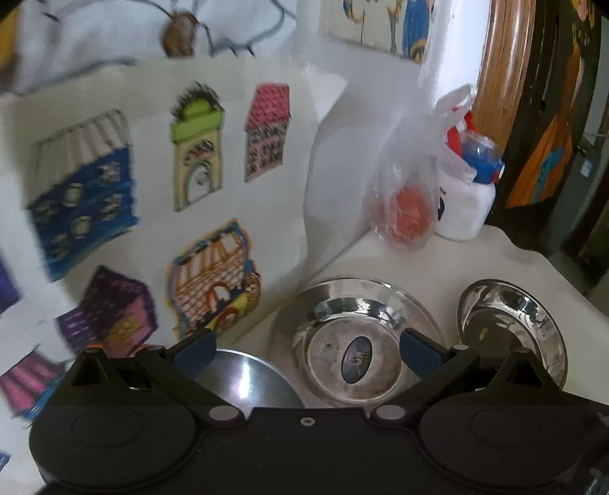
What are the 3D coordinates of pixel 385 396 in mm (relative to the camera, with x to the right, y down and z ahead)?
(67, 114, 219)

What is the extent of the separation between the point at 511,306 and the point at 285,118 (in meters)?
0.32

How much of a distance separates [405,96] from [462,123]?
0.349ft

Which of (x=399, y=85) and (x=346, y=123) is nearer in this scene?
(x=346, y=123)

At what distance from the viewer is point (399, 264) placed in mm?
344

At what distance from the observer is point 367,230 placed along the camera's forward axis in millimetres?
380

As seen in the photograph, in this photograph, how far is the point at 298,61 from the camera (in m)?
0.15

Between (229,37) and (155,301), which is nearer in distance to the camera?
(229,37)

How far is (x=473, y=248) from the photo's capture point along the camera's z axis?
383 mm

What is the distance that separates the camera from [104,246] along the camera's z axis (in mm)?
111

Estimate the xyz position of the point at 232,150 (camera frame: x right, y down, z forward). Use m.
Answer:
(-0.043, -0.064, 0.152)

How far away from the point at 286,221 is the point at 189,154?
4.43 inches

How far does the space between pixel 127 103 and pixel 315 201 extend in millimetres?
187

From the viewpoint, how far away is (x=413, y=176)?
1.114 ft

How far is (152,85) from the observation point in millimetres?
92

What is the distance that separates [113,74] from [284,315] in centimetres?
22.3

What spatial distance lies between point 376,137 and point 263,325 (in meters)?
0.23

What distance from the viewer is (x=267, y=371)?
17.9 centimetres

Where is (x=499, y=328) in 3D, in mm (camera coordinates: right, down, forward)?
(218, 74, 262)

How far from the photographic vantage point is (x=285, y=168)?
0.650 feet

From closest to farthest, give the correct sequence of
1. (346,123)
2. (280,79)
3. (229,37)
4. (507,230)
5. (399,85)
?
1. (229,37)
2. (280,79)
3. (346,123)
4. (399,85)
5. (507,230)

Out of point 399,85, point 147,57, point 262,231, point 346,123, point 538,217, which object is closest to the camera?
point 147,57

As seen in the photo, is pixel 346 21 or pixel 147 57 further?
pixel 346 21
